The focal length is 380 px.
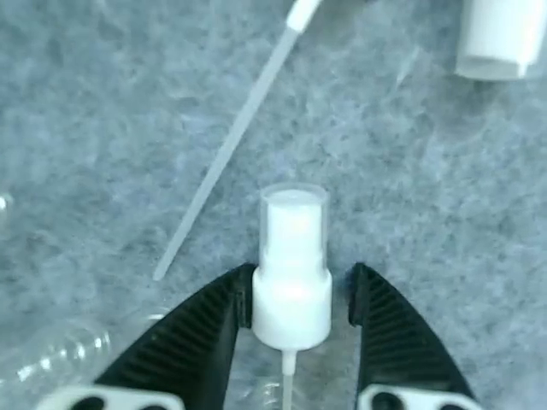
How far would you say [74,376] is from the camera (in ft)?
0.453

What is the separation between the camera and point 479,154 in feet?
0.329

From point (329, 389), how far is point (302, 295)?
6.2 cm

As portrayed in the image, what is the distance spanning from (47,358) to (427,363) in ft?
0.413

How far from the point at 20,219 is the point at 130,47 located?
0.061m

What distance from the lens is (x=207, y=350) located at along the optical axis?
0.088 metres

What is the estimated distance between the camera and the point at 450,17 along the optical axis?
87mm

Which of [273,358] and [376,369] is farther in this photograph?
[273,358]

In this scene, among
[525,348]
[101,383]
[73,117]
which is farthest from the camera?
[525,348]

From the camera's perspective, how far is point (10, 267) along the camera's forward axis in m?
0.118

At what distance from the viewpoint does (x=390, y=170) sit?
0.337ft

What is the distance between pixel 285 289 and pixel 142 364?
1.41 inches

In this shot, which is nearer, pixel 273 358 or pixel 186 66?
pixel 186 66

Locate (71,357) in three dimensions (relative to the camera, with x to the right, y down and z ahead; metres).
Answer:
(-0.074, 0.053, 0.134)

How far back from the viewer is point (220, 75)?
9.3 cm

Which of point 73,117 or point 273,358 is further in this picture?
point 273,358

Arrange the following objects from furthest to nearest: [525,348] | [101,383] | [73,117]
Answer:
[525,348]
[73,117]
[101,383]

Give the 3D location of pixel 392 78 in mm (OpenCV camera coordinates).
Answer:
(26, -31, 93)

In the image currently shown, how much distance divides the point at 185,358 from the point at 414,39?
8.9 cm

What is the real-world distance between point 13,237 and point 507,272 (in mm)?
147

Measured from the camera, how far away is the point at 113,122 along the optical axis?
0.099 meters

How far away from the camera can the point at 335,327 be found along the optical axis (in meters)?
0.126

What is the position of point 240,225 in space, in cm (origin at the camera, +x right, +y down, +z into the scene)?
(-1.2, 0.6, 11.1)
